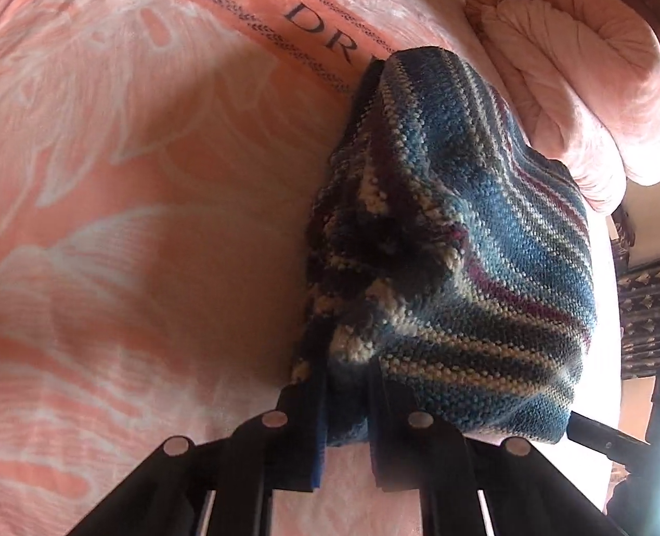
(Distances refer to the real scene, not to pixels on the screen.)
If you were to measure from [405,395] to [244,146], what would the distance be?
136 millimetres

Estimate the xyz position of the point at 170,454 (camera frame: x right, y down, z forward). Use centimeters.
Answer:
(-4.0, 4.5, 6.2)

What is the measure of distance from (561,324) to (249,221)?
0.190 metres

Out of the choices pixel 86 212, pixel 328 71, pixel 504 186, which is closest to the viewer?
pixel 86 212

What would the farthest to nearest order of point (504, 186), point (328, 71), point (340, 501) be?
1. point (328, 71)
2. point (504, 186)
3. point (340, 501)

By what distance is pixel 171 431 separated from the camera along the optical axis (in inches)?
3.95

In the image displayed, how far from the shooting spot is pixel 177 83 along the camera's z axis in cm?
13.4

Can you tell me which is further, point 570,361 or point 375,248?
point 570,361

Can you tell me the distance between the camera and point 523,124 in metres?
0.440

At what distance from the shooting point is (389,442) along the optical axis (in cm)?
7.0

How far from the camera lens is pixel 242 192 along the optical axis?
14.5cm

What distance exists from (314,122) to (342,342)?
139mm

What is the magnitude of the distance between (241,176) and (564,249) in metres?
0.210

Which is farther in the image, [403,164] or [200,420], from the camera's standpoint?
[403,164]

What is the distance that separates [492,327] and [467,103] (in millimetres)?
125

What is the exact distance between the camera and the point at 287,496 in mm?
114

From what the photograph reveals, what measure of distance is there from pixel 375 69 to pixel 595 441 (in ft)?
1.084

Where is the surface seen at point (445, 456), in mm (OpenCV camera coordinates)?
(26, 43, 61)

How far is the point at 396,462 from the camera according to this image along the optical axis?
6.7 centimetres

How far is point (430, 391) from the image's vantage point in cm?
12.1

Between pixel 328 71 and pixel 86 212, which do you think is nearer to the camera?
pixel 86 212

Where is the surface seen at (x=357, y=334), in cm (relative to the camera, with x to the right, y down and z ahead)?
(0.9, 2.2, 10.3)

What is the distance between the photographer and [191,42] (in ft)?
0.463
